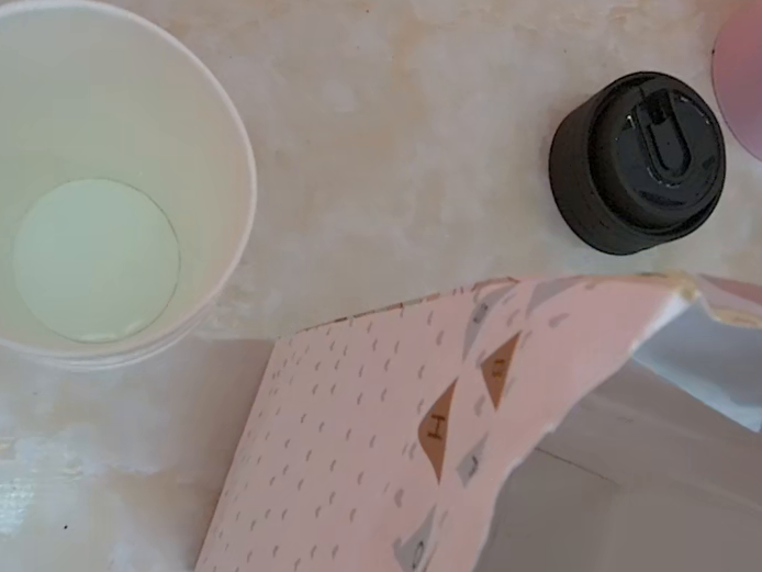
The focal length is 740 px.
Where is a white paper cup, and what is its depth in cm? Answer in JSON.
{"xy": [65, 159], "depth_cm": 26.3}
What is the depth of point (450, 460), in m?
0.117
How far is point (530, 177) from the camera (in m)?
0.421
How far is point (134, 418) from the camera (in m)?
0.332
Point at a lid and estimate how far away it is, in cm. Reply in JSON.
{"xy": [636, 145], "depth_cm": 38.6}
